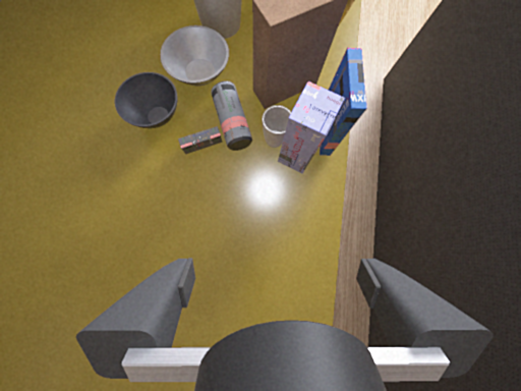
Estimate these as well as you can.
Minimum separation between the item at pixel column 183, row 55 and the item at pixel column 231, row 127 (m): 0.012
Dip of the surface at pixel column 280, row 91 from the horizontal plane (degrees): 90
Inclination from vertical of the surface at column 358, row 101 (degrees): 90
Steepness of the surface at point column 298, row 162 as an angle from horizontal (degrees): 90
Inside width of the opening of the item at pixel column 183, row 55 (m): 0.129
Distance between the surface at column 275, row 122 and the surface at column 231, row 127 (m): 0.092
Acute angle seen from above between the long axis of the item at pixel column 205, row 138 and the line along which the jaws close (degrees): 21
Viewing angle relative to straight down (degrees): 13
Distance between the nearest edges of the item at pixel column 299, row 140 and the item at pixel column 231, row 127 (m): 0.062
